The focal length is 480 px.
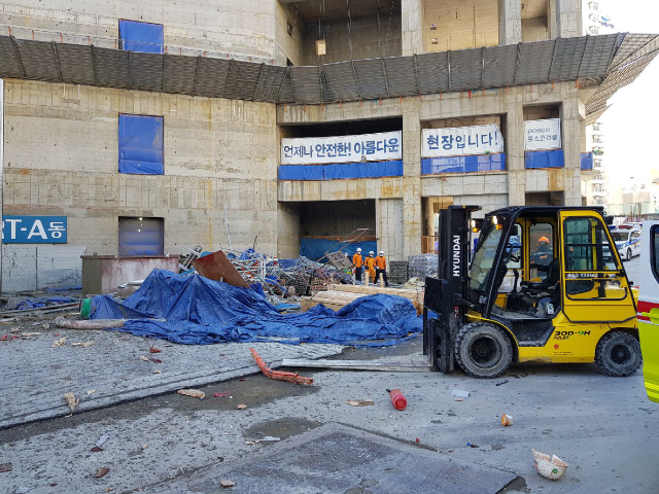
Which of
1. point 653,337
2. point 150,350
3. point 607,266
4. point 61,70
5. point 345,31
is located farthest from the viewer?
point 345,31

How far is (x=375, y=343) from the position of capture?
10078 mm

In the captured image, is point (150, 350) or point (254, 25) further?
point (254, 25)

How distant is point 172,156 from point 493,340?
21100mm

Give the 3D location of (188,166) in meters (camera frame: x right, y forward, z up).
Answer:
(-7.21, 24.77, 4.15)

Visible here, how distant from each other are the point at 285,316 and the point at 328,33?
24411mm

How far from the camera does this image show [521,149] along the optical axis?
2458 centimetres

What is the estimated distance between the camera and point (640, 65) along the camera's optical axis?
24828 millimetres

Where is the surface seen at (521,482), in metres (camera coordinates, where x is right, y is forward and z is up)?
(1.61, 4.05, -1.97)

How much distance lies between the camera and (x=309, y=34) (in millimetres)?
31422

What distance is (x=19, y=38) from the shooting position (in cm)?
2234

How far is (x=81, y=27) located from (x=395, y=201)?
58.4ft

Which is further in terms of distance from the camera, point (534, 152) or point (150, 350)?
point (534, 152)

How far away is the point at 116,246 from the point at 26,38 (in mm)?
10539

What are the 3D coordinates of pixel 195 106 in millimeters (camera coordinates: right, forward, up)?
(-6952, 24984, 7272)

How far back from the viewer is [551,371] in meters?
7.64

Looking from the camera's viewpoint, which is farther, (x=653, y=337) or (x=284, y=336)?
(x=284, y=336)

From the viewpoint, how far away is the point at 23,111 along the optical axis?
22.4 meters

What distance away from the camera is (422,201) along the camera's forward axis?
26.5 metres

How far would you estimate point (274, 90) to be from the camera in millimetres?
26016

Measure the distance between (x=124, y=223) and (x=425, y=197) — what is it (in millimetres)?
15656

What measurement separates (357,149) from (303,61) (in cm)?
884

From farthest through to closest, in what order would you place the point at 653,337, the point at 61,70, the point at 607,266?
the point at 61,70
the point at 607,266
the point at 653,337
